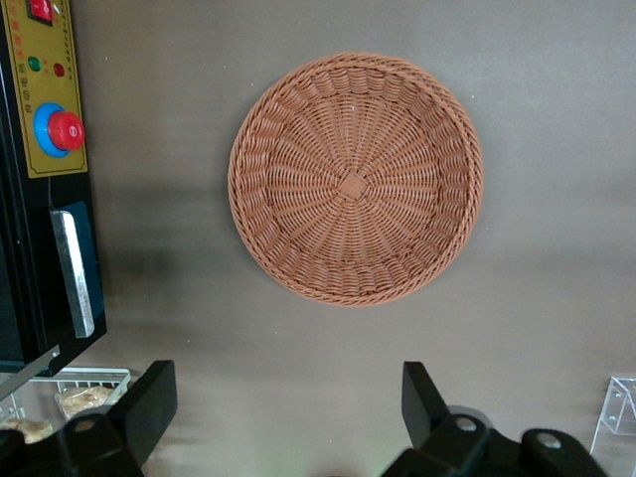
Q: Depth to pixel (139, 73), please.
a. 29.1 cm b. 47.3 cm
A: b
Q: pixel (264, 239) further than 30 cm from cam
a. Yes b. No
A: a
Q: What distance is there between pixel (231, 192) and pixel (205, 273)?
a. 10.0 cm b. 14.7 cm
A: b
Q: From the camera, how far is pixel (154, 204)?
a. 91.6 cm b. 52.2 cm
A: b
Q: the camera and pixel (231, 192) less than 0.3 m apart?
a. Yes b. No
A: b
